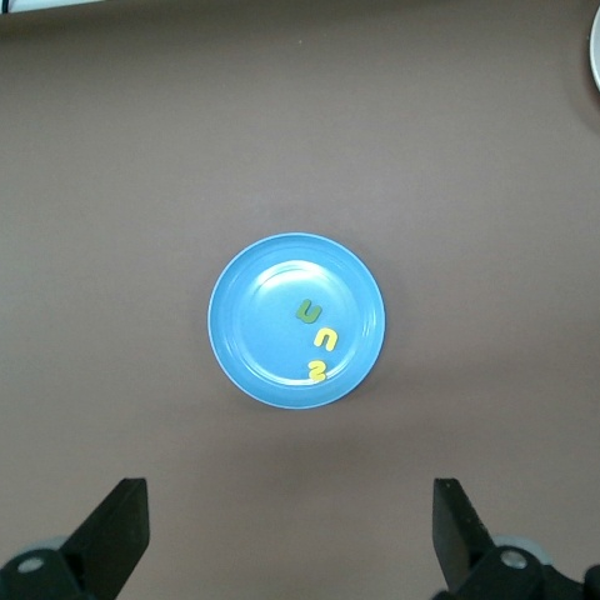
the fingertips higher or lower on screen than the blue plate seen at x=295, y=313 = Lower.
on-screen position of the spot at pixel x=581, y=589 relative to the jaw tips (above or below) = Below.
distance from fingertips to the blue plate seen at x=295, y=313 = 0.400 metres.
